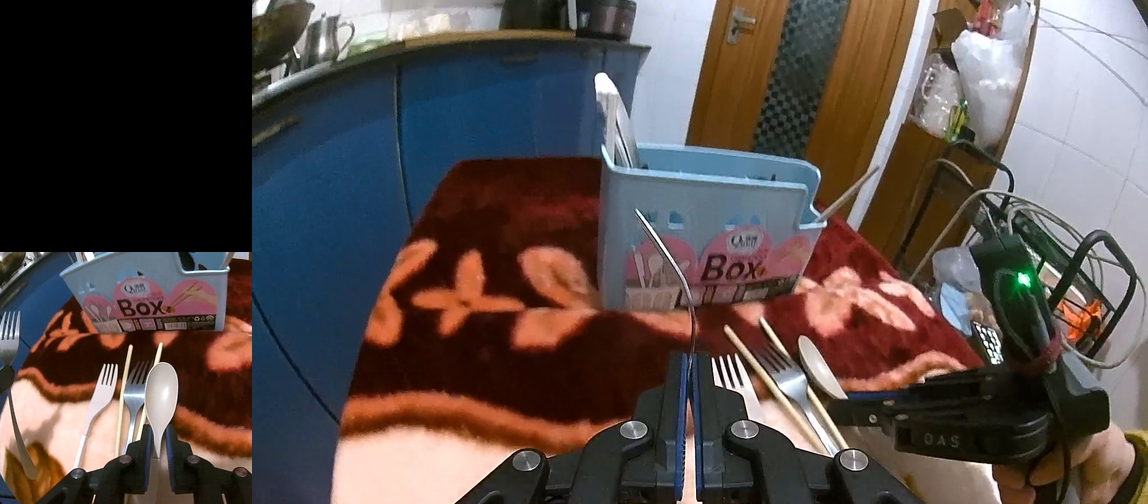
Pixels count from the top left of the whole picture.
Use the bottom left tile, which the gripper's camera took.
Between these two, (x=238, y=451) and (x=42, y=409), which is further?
(x=42, y=409)

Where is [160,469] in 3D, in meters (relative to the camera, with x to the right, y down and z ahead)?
(0.024, 0.070, 0.105)

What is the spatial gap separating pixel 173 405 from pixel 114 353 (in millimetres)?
99

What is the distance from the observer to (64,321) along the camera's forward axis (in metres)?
0.326

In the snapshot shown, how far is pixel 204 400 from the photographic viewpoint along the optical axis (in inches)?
4.66

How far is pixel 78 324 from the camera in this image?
0.300 m

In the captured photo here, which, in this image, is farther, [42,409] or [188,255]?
[42,409]

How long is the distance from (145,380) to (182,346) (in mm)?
58

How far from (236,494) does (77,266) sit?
226 mm

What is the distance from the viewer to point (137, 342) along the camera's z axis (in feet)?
0.607

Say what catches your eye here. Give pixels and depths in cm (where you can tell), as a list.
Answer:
- beige plastic spoon (162,388): 12.8 cm
- metal fork (8,339)
- white plastic fork (103,391): 16.5 cm
- light-blue utensil box (157,286): 13.4 cm

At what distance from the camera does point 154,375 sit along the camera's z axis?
13.1 cm

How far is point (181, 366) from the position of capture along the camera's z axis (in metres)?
0.145

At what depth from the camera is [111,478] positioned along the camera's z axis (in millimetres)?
64

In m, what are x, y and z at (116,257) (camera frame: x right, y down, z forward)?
(-0.016, -0.114, 0.117)

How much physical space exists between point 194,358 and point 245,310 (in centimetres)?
12.7

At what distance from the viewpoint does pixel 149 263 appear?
0.377ft

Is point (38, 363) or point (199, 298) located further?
point (38, 363)
